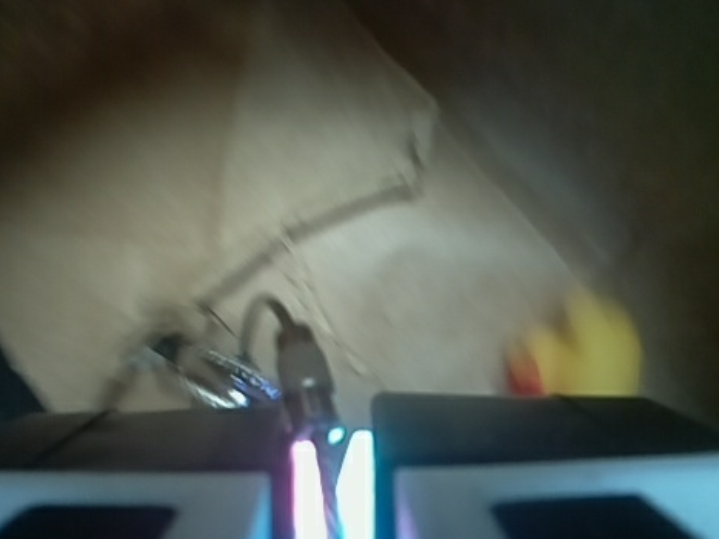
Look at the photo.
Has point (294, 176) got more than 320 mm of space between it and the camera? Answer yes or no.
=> No
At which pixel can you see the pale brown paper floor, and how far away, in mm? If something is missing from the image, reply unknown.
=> (356, 216), 160 mm
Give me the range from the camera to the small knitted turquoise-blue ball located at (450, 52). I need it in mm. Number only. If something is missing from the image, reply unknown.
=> unknown
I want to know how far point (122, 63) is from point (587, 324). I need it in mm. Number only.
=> 171
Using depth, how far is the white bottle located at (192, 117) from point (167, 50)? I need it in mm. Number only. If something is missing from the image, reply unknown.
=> unknown
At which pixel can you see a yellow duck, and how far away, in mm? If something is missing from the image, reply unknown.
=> (585, 345), 161 mm
